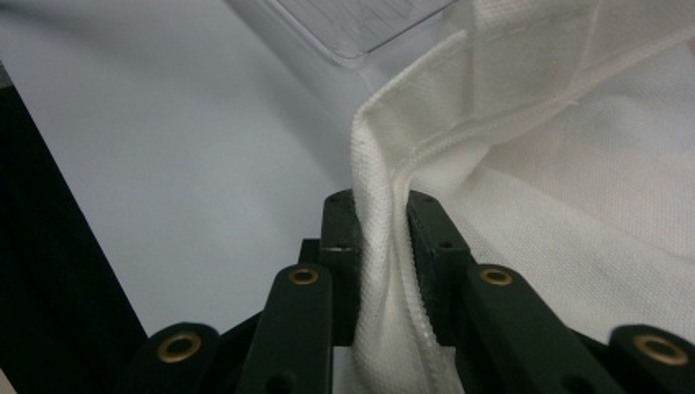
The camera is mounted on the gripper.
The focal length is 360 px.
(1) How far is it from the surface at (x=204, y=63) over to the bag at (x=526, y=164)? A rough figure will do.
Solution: Estimated: 15cm.
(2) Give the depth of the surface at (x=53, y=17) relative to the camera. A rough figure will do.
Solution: It's 18cm away.
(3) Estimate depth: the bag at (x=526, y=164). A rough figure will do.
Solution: I'd estimate 14cm.
